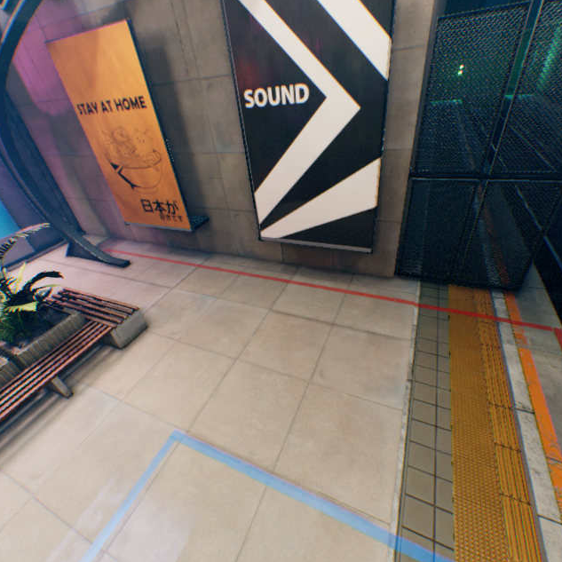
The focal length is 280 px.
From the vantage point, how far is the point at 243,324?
20.7 ft

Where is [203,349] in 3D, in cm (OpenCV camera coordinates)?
(-159, 140, 584)

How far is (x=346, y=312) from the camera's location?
627cm

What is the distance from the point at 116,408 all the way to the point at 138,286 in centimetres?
392

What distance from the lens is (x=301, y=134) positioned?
5187 mm

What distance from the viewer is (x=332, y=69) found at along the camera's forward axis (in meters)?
4.45

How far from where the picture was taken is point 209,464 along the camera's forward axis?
4043mm

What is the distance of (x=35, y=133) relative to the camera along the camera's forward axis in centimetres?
947

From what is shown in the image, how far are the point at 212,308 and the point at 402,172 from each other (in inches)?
201

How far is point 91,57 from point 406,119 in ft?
21.9

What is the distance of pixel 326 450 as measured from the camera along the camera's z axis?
403cm

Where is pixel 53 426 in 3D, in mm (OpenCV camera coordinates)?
(-3818, 2445, 4780)

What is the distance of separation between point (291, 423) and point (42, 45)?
10969mm

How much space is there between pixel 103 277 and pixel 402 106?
8916mm

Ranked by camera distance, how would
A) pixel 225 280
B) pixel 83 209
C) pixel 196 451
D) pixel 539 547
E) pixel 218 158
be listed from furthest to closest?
pixel 83 209 → pixel 225 280 → pixel 218 158 → pixel 196 451 → pixel 539 547

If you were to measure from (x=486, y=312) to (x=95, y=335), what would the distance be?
791 cm

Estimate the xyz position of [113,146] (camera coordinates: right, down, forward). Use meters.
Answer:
(-4.29, -3.43, 7.24)

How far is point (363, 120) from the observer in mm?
4661

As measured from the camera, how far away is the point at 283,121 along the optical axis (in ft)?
17.0

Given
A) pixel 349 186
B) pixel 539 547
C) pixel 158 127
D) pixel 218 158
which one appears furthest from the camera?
pixel 218 158

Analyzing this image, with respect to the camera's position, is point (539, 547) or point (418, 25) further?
point (418, 25)

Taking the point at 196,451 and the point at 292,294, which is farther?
the point at 292,294

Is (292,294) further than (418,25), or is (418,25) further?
(292,294)
